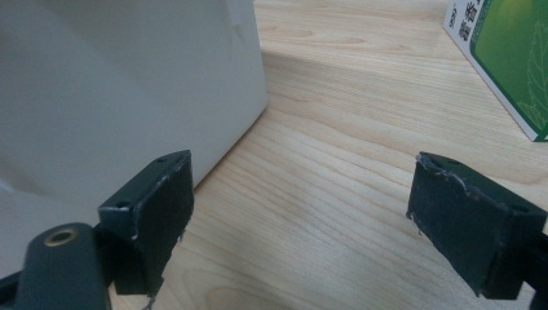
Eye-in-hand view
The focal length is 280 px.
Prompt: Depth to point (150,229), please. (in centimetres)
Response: About 6.7 cm

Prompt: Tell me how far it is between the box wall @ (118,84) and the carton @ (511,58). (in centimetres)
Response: About 20.0 cm

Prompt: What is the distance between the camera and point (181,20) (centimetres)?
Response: About 11.0 cm

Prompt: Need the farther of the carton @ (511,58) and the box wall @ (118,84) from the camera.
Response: The carton

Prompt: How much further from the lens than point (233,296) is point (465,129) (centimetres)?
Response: About 4.4 cm

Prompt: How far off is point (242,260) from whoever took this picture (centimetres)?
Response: About 12.3 cm

